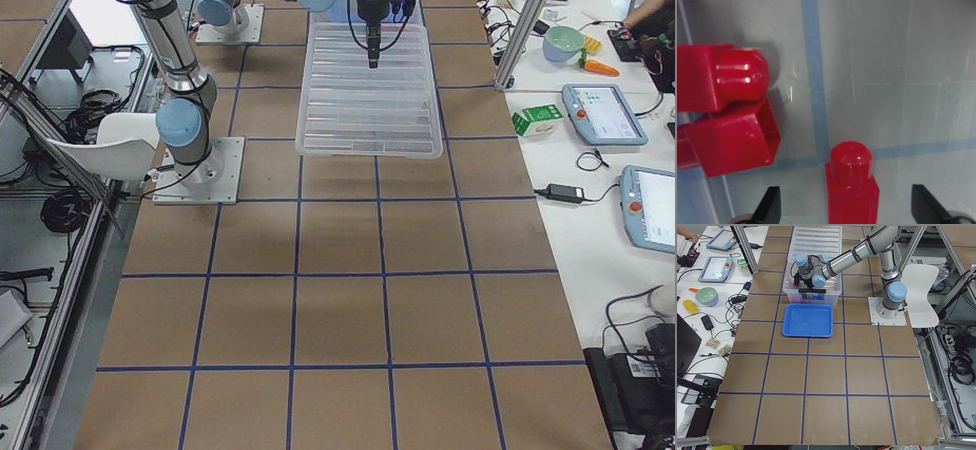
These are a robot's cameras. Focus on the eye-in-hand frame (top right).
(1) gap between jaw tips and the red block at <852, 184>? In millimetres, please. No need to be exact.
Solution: 32 mm
